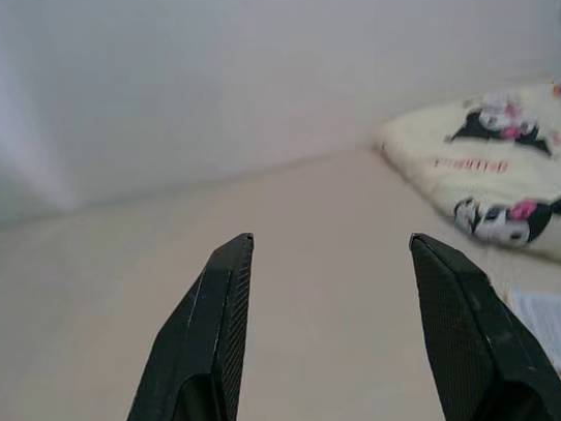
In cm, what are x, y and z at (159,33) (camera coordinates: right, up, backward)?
(-24.8, 36.5, -84.5)

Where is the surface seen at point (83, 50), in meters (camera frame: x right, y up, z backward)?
(-0.405, 0.330, -0.845)

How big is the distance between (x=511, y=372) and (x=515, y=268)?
0.620m

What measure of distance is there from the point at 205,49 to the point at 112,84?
0.694 ft

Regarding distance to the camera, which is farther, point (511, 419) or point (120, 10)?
point (120, 10)

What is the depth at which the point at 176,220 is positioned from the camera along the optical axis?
34.23 inches

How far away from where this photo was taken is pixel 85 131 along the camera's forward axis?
35.75 inches

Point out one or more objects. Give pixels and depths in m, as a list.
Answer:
- wall (216, 54): 0.874 m

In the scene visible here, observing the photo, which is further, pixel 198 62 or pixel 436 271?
pixel 198 62

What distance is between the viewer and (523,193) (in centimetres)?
65.0

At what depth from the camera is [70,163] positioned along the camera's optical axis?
36.76 inches

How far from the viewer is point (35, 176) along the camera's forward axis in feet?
3.067

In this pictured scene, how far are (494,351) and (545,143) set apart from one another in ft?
2.978

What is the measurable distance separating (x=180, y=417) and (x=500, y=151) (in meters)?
0.876

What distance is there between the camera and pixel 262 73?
0.904 meters

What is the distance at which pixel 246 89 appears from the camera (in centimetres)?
91.5

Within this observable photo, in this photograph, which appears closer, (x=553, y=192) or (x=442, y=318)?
(x=442, y=318)

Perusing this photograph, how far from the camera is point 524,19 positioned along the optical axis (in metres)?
0.948
